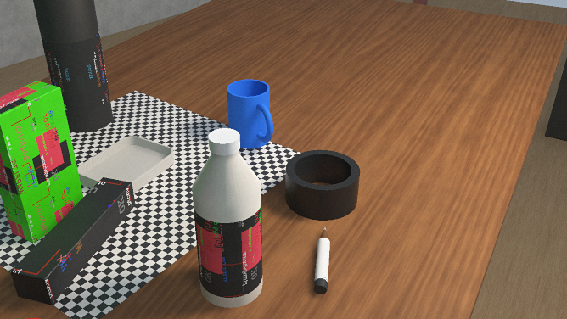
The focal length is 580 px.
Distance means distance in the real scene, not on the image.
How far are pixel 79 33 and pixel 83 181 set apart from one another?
0.230 metres

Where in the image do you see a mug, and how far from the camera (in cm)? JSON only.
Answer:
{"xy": [250, 112], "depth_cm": 86.9}

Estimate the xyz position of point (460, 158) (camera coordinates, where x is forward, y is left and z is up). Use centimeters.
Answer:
(88.6, -26.8, 0.2)

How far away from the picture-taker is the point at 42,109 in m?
0.661

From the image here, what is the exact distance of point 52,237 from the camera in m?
0.655

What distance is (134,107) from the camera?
1021 mm

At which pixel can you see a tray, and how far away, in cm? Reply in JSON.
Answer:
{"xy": [127, 163], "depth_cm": 85.8}

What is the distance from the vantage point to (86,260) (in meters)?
0.672

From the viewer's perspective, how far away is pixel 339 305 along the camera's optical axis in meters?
0.627

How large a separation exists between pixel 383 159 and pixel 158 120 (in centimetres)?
38.3

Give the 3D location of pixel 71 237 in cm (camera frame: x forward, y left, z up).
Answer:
(65.7, 24.4, -8.9)

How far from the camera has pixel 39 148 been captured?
0.672 meters

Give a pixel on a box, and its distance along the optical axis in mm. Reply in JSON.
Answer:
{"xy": [31, 157], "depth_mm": 665}

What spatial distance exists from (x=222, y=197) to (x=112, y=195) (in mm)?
238

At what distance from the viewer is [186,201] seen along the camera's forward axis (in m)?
0.783

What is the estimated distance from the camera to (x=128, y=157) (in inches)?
34.32
